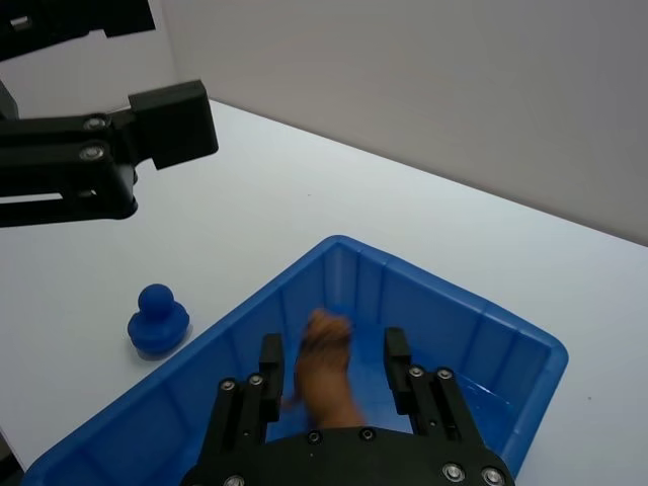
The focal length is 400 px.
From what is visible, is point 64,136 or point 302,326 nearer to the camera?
point 64,136

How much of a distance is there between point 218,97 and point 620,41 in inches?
23.98

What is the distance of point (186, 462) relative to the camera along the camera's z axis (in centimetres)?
25.1

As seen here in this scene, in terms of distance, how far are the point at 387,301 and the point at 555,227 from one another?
0.791ft

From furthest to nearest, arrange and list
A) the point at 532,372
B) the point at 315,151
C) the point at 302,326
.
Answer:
the point at 315,151 → the point at 302,326 → the point at 532,372

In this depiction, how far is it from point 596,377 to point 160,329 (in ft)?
1.101

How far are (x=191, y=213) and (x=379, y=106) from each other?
27.9 cm

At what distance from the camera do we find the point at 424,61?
46.0 centimetres

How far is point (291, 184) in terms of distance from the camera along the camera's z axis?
1.661 ft

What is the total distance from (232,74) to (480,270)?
532mm

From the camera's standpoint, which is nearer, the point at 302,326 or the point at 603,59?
the point at 302,326

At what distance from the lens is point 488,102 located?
0.437m

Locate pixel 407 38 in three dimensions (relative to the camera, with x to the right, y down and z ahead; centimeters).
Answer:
(9.9, -23.7, 46.0)

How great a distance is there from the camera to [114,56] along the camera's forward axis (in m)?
0.670

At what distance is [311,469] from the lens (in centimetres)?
10.4

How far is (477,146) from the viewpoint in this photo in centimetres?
47.0

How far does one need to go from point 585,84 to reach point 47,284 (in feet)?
1.829

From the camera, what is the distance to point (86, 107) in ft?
2.192

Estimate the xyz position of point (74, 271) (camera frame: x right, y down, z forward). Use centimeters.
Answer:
(-25.4, 2.9, 40.6)

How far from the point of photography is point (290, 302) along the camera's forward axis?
11.48 inches

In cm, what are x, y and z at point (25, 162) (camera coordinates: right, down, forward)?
(-7.1, -1.9, 9.4)

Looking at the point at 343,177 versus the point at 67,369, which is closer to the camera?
the point at 67,369

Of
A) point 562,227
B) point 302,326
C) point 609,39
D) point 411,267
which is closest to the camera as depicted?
point 411,267
